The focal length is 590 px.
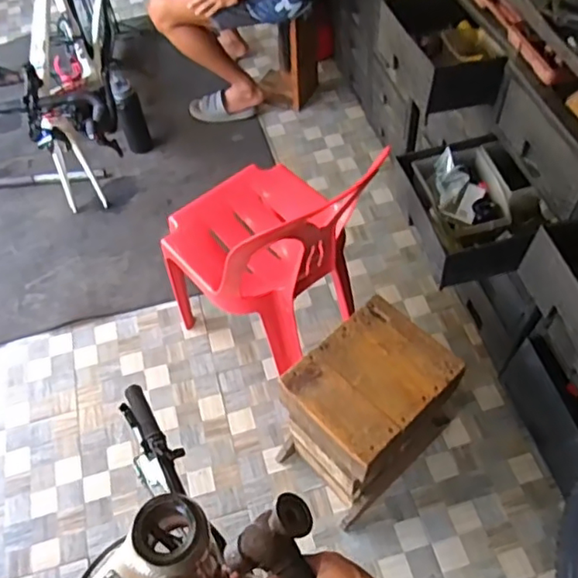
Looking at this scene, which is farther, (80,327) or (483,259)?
(80,327)

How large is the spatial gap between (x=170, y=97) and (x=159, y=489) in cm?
188.9

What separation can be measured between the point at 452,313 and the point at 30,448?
1.228 metres

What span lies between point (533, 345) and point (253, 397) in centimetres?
72.0

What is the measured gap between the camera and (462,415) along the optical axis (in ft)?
5.092

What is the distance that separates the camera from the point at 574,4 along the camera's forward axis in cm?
105.6

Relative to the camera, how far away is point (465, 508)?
1.398m

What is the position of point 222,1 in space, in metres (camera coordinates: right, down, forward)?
(-0.210, -0.909, 1.862)

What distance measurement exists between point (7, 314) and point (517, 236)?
145.2cm

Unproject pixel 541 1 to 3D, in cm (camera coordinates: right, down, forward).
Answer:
(47.0, -53.3, 109.1)

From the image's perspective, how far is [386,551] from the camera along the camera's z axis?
4.418 ft

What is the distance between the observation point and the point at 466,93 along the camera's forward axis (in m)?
1.391

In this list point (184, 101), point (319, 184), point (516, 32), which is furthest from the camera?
point (184, 101)

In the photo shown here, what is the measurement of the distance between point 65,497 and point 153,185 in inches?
41.65

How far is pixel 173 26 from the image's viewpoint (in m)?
1.970

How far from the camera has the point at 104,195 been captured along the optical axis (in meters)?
2.012

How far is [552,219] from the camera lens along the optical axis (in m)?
1.208

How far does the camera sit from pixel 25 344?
1.736 meters

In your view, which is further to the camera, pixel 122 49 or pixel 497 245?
pixel 122 49

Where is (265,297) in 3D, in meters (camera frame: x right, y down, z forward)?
(-0.052, 0.018, 1.303)

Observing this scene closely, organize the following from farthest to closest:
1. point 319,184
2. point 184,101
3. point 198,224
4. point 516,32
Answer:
1. point 184,101
2. point 319,184
3. point 198,224
4. point 516,32

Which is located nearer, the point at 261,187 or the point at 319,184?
the point at 261,187

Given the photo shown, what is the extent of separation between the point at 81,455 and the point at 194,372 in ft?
1.189
